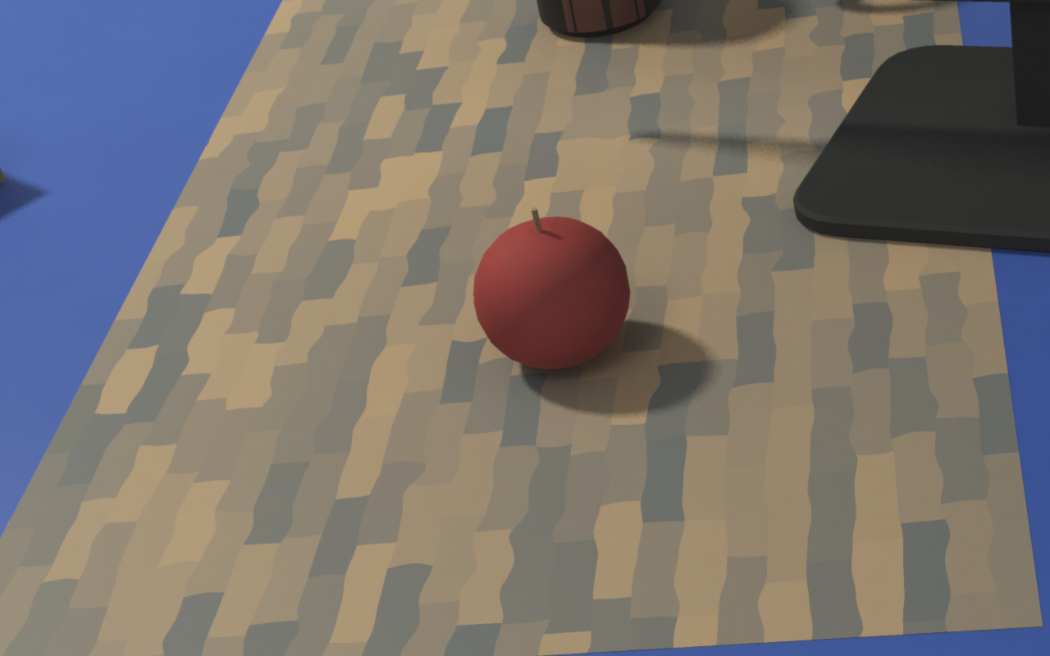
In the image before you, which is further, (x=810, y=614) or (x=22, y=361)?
(x=22, y=361)

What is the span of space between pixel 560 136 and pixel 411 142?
0.262 feet

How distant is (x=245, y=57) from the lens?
46.12 inches

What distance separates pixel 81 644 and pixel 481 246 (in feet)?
0.93

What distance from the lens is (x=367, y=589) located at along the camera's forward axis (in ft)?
2.42

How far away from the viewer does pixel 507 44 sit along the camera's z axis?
44.05 inches

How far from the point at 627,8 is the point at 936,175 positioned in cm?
25.9

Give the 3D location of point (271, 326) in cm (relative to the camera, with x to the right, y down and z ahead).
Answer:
(-11.3, -0.1, 90.8)

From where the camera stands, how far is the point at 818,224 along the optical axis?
0.88 m

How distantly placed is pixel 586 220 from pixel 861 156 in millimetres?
128

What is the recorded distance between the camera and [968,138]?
0.92 metres

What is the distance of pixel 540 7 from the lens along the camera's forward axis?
3.652 feet

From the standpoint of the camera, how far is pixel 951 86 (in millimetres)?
960

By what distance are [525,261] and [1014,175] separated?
0.747 ft

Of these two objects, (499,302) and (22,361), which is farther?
(22,361)

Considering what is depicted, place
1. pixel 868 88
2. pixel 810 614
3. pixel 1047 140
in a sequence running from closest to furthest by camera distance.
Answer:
pixel 810 614
pixel 1047 140
pixel 868 88

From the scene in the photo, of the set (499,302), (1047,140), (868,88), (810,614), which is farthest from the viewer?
(868,88)

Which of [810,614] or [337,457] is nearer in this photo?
[810,614]

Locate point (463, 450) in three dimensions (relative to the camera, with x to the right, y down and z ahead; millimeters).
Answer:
(-24, 48, 800)

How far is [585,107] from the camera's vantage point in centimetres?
103.6

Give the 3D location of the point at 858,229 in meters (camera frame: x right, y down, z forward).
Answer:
(0.143, -0.042, 0.874)

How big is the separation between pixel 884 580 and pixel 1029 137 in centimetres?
29.4

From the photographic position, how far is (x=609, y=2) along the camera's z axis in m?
1.09
